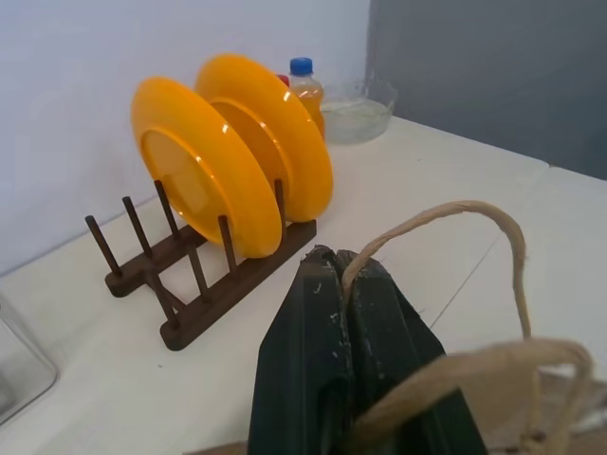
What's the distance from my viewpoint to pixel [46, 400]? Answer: Around 30.7 cm.
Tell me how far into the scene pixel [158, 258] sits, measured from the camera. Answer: 40.2 cm, roughly.
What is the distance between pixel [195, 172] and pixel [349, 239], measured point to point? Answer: Roughly 19.8 cm.
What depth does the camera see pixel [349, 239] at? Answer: That's 43.6 cm.
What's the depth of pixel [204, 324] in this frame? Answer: It's 34.7 cm away.
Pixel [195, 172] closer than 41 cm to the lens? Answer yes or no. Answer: Yes.
